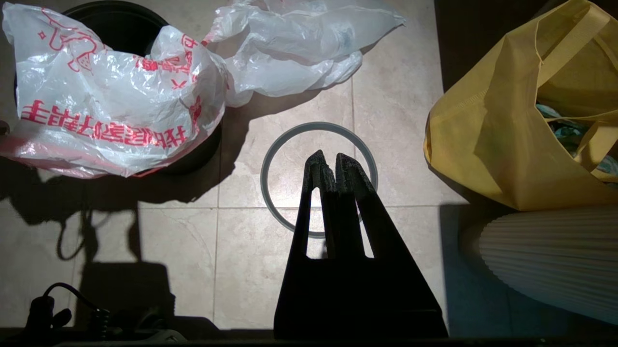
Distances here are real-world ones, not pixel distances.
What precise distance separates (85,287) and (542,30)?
883 millimetres

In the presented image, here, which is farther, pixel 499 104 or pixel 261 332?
pixel 261 332

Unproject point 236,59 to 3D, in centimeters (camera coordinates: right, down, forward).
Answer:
(-13.2, -20.1, 54.6)

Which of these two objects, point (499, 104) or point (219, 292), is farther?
point (219, 292)

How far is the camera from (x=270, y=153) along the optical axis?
64.2 centimetres

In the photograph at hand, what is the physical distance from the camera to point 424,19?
2.297 ft

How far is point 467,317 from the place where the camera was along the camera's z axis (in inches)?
23.20

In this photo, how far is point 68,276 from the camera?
634mm

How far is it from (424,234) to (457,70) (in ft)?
1.208

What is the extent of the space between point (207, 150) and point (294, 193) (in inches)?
7.48

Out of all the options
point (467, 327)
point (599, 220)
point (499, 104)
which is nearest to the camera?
point (599, 220)

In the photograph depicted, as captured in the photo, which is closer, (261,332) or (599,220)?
(599,220)

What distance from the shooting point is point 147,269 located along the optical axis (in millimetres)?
630

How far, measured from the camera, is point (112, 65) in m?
0.349

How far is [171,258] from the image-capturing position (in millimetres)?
632

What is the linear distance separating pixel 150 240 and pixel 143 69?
1.351 feet

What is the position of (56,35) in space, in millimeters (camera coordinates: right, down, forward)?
(-286, -154, 344)

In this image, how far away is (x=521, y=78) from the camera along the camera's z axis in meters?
0.367

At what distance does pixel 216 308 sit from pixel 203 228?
161 mm

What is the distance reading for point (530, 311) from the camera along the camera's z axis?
59.2 centimetres

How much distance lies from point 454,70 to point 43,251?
0.966 metres

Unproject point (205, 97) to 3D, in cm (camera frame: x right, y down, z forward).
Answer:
(-13.2, -9.4, 38.5)

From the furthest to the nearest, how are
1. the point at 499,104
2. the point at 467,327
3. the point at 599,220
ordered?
1. the point at 467,327
2. the point at 499,104
3. the point at 599,220
